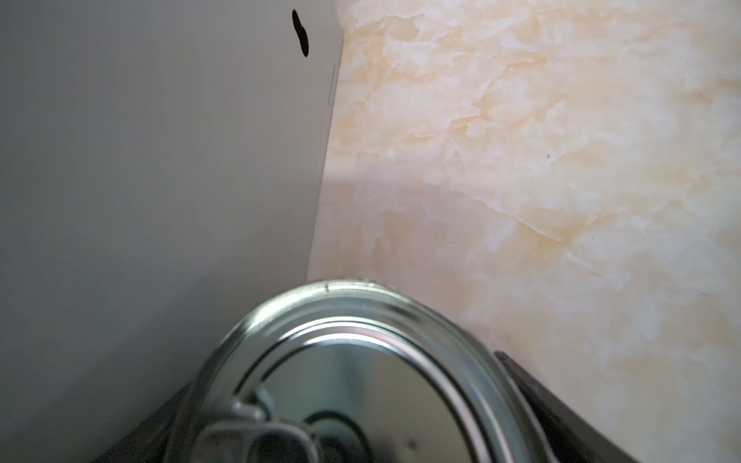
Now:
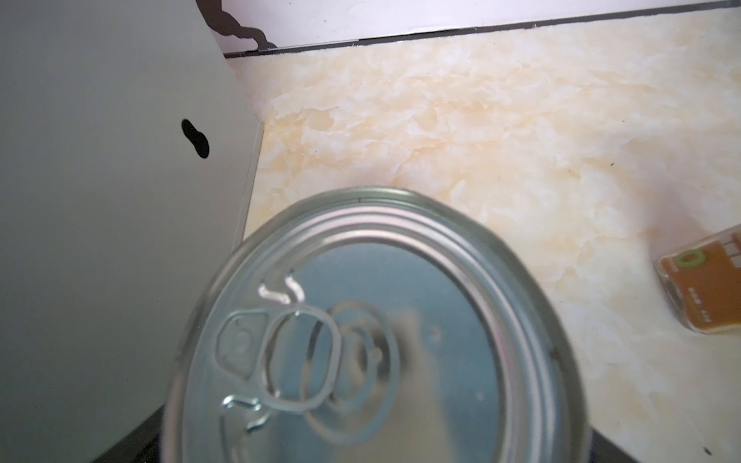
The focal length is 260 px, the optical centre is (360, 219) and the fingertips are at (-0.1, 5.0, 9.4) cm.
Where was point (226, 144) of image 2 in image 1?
[318, 46]
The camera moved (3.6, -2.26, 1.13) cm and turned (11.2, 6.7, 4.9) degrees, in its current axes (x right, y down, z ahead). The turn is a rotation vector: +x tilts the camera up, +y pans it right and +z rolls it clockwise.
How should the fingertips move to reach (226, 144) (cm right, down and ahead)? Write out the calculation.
Match in image 1: (318, 46)
Lens distortion: small
Without the rotation = (318, 46) rotated by (-11.2, -6.7, -4.9) degrees = (280, 113)
Shift in x = 280 - 226 = 54 px
Pixels from centre = 280 - 360 = -80 px
Depth = (focal length * move right - pixels from centre * move ahead) / shift = (260 * 3.6 - (-80) * 1.13) / 54 = (936 - (-90.4)) / 54 = 1026.4 / 54 = 19.0 cm
Right of the camera ~ -9.7 cm
Down from the camera ~ -5.2 cm
From the fingertips = (right, down, depth) - fingertips = (-9.7, -5.2, 19.0) - (-0.1, 5.0, 9.4) = (-9.6, -10.2, 9.6) cm
Would the fingertips close on that exact spot? no
